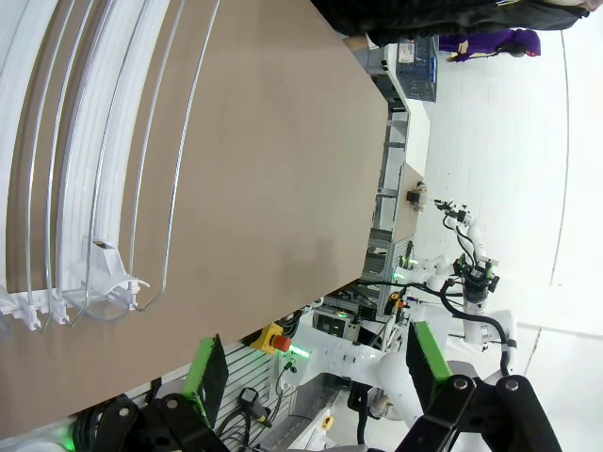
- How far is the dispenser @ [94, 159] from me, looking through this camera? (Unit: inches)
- Its depth is about 9.7 in.
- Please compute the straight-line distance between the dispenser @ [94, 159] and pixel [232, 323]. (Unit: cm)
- Straight line: 32.7 cm.
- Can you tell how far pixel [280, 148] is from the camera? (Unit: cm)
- 53.1 cm or so.
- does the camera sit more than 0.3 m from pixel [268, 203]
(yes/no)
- yes
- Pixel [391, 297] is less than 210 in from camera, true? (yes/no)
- yes
